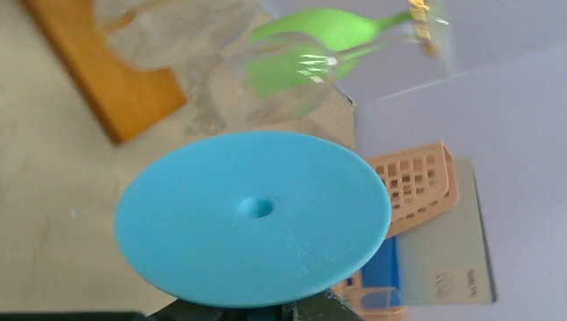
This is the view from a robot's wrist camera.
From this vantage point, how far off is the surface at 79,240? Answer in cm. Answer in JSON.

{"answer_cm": 35.7}

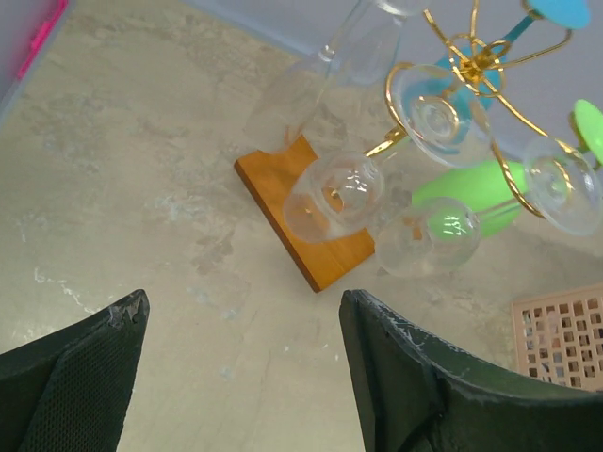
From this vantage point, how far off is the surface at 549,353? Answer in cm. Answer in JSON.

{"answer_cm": 62.1}

